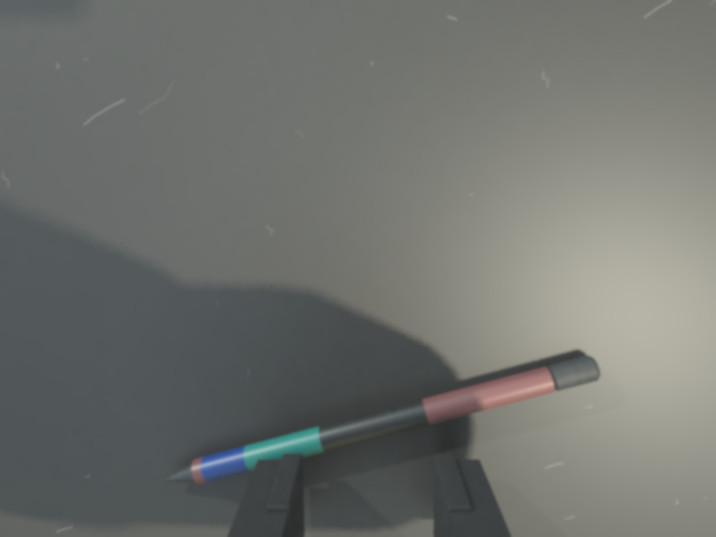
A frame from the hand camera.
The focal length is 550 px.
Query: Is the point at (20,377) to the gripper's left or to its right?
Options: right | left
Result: left
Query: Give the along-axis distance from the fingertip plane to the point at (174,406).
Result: 9 mm
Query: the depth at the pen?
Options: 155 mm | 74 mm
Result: 155 mm
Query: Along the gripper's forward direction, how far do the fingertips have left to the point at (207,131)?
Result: 8 mm
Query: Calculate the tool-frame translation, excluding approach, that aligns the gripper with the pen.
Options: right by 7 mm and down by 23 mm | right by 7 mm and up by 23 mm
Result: right by 7 mm and up by 23 mm
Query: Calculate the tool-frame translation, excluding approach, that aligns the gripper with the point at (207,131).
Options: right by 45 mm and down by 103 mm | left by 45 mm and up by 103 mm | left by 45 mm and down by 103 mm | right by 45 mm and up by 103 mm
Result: left by 45 mm and up by 103 mm
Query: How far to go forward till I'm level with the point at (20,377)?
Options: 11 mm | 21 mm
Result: 11 mm
